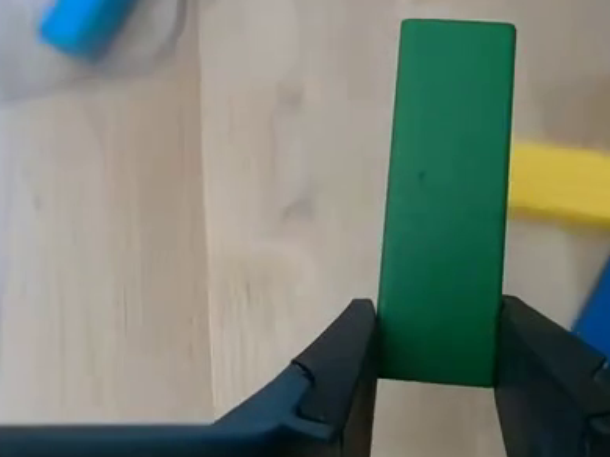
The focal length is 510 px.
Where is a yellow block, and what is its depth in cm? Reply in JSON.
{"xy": [584, 185], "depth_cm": 17.4}
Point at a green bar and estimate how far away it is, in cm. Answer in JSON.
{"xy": [448, 177], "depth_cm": 9.9}
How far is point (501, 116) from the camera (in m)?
0.099
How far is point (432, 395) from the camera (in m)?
0.179
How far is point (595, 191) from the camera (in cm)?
17.3
